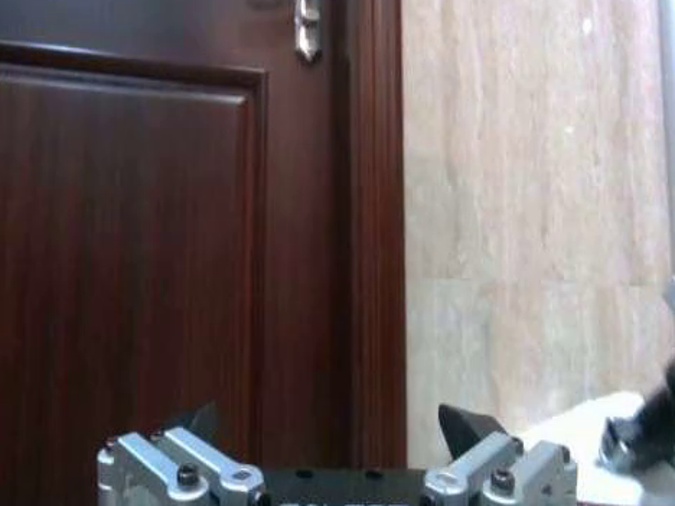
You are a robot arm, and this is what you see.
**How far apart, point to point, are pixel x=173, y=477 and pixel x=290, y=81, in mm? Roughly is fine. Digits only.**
685

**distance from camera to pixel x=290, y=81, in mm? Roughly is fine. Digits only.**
761

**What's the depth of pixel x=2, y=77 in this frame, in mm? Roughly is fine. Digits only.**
640

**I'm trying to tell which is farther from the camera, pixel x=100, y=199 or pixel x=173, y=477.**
pixel x=100, y=199

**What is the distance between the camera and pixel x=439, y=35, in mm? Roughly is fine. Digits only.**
733

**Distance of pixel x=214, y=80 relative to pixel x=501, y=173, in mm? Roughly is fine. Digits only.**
463

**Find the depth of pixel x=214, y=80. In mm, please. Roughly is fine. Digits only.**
728

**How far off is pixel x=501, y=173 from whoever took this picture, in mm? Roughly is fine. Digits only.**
737

